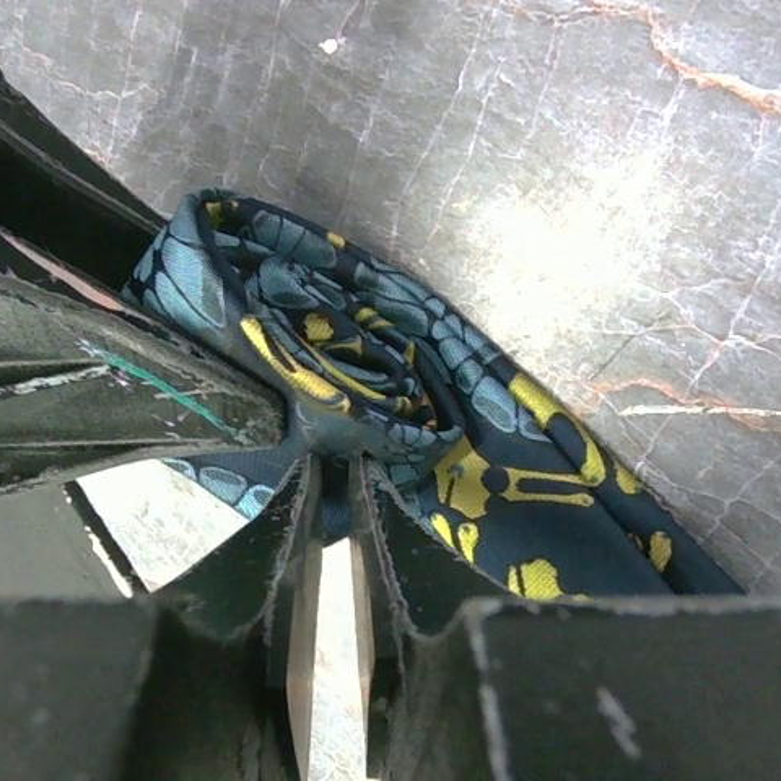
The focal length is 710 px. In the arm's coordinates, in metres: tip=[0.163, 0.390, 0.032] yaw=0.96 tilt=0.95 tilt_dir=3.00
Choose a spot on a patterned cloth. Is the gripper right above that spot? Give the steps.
Patterned cloth: at (405, 391)
Going straight down, the gripper lands at: (335, 471)
Error right in the image ≈ 0.015 m
Error up in the image ≈ 0.017 m
Image right, in the arm's axes = (cos(yaw), sin(yaw)) = (cos(0.96), sin(0.96)) = (0.574, 0.819)
Image up, in the arm's axes = (-sin(yaw), cos(yaw)) = (-0.819, 0.574)
Move = error right * image right + error up * image up = 0.015 * (0.574, 0.819) + 0.017 * (-0.819, 0.574) = (-0.005, 0.022) m
Target = tip + move = (0.163, 0.390) + (-0.005, 0.022) = (0.158, 0.412) m
Distance to move = sqrt((-0.005)^2 + 0.022^2) = 0.023 m
Lined up (within 0.02 m)? 0.023 >= 0.02, so no
